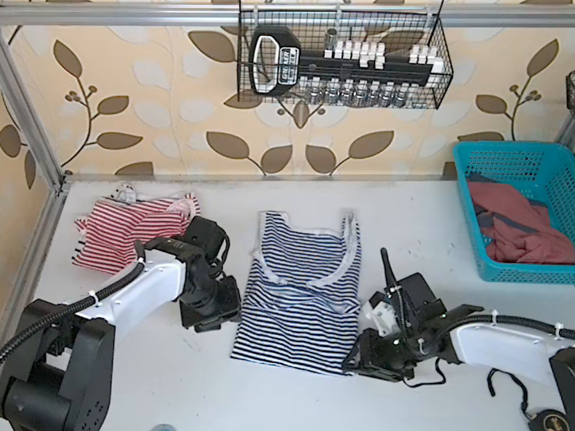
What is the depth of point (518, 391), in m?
0.905
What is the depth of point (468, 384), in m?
0.917
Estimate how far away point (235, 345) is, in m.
0.940
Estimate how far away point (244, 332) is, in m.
0.951
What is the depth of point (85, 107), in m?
1.115
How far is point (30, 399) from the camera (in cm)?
48.8
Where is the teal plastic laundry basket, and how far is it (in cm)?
(535, 215), 113.1 cm
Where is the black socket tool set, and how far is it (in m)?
(346, 73), 0.854 m
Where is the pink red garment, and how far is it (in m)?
(548, 245), 1.025 m
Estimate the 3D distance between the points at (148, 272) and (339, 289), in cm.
51.1
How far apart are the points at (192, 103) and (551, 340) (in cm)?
82.1
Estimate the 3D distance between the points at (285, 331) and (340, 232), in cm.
27.3
